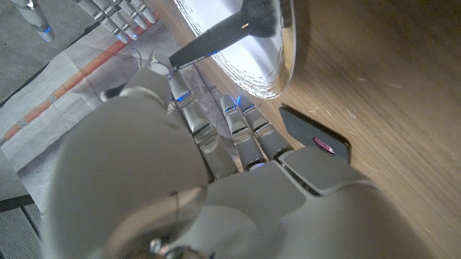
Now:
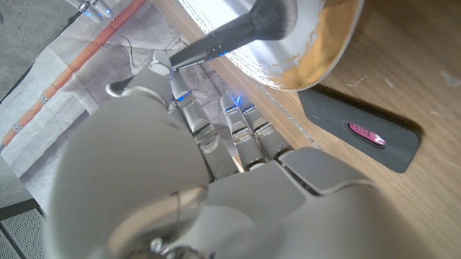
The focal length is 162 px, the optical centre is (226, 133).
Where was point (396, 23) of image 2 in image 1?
[324, 83]
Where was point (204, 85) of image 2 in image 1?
[205, 98]
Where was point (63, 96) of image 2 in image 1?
[71, 97]
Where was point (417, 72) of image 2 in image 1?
[338, 109]
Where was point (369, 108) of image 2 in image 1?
[323, 127]
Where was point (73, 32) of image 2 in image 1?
[88, 41]
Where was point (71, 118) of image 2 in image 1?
[77, 118]
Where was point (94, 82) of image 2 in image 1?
[103, 87]
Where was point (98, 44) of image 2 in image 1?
[110, 53]
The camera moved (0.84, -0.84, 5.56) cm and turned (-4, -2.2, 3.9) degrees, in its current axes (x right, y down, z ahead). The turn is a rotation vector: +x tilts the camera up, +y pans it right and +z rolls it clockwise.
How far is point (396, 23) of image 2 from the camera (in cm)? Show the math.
Same point in image 1: (324, 83)
Lens distortion: small, but non-square pixels can throw off triangulation
Estimated depth ≈ 6.9 cm
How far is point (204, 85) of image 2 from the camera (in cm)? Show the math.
Same point in image 1: (205, 98)
Lens distortion: small
Corrected for the turn = (205, 98) rotated by (4, 2.2, -3.9) degrees = (208, 87)
Disparity in x = 208 - 204 = 4 px, too small to triangulate
Estimated depth ≈ 57.3 cm
